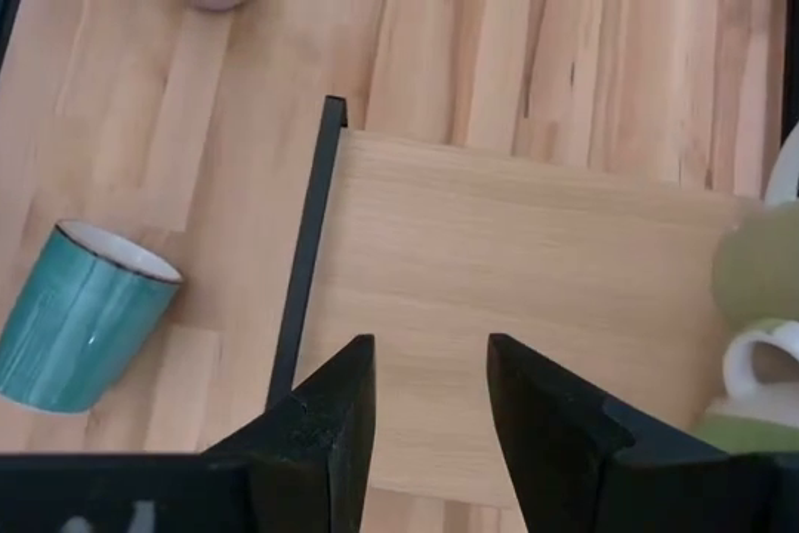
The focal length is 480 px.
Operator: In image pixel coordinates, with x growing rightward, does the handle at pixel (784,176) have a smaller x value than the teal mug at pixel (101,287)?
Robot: no
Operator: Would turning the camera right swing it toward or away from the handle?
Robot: toward
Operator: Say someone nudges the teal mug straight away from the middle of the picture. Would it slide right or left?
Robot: left
